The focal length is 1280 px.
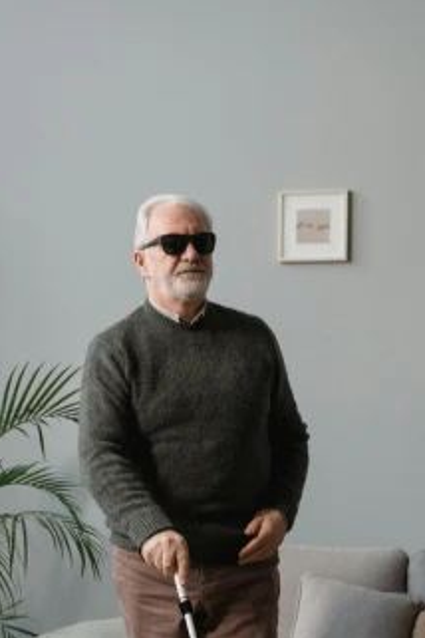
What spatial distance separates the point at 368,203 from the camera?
418 cm

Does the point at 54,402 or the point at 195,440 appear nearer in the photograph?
the point at 195,440

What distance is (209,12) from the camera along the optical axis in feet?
14.4

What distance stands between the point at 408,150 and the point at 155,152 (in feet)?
2.82

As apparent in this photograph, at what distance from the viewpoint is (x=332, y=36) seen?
4243 millimetres

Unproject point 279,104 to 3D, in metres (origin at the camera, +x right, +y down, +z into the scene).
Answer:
(0.22, -0.70, 4.30)

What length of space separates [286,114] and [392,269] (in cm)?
62

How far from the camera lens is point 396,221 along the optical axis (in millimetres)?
4157

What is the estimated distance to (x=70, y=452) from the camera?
4.45 m

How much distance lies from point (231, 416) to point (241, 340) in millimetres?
182

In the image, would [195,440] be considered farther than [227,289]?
No

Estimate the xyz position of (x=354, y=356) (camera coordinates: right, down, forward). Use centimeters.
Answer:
(46, 12, 417)

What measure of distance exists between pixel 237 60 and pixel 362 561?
5.74ft

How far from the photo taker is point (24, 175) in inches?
180

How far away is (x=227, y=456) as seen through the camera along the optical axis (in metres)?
2.76

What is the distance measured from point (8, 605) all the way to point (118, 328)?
200 cm

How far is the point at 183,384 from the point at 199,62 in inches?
74.3

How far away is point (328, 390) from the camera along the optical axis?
4200mm

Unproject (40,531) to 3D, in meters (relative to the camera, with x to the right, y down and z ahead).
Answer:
(-0.61, 0.75, 4.49)

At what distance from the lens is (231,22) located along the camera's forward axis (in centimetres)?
435

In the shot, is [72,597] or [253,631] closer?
[253,631]
